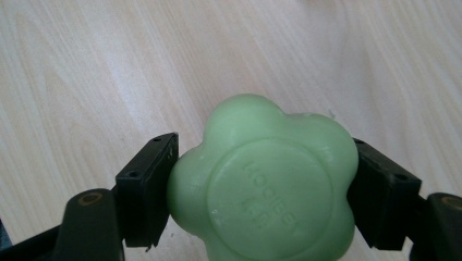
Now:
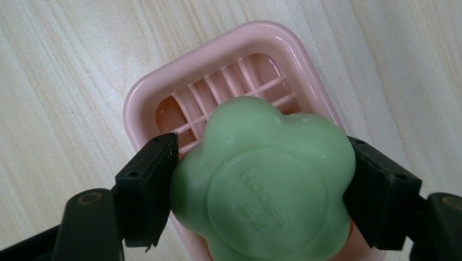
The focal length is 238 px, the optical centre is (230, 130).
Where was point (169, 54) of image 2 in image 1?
out of view
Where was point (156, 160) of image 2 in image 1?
on the gripper
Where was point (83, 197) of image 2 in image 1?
on the gripper
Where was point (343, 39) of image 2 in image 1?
out of view
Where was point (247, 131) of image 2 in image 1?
moved
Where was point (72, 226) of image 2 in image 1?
on the gripper
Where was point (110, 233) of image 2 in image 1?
on the gripper
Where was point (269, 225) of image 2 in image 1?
moved
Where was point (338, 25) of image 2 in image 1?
out of view
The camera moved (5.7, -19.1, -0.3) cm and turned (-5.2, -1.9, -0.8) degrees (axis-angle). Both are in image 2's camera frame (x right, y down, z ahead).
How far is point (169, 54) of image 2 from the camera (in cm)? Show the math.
In image 1: out of view, so can't triangulate
Depth: about 13.2 cm
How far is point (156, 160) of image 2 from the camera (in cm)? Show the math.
In image 1: it moves with the camera, so can't triangulate
Depth: about 7.5 cm
